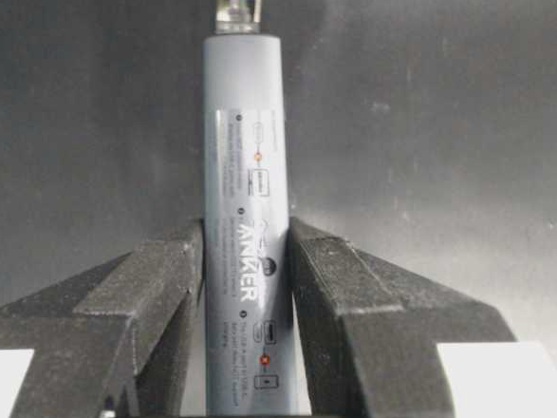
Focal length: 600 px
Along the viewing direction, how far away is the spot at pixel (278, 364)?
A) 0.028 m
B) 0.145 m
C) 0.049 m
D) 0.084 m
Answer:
B
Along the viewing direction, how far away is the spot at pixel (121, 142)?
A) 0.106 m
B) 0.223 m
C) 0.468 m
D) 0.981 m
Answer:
B
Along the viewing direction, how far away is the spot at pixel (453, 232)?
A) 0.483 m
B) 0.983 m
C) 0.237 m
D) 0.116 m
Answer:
C
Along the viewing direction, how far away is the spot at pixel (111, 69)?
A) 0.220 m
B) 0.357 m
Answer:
A
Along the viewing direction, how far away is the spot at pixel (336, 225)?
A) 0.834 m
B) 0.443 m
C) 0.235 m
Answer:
C
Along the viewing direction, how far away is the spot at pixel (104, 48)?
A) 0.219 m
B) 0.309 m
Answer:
A
